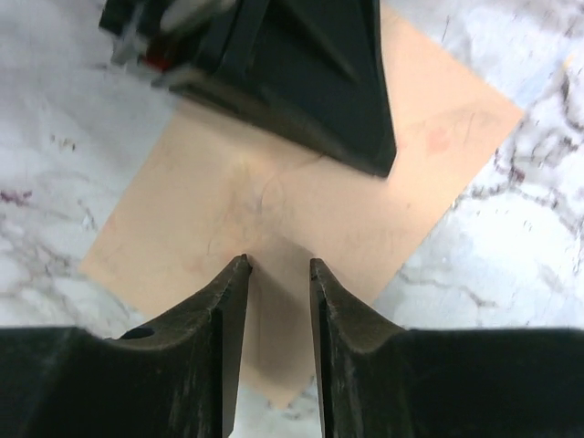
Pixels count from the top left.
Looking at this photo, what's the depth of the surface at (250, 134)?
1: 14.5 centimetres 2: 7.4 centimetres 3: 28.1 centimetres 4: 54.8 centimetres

1

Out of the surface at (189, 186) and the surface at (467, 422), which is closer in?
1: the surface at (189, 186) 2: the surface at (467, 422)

2

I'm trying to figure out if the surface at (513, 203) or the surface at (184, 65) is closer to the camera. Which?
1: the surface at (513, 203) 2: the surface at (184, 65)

2

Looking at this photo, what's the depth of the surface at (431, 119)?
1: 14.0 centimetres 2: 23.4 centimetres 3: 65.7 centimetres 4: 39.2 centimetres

1

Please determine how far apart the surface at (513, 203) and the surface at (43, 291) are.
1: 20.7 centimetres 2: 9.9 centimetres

1

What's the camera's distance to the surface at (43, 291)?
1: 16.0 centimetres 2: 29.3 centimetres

1

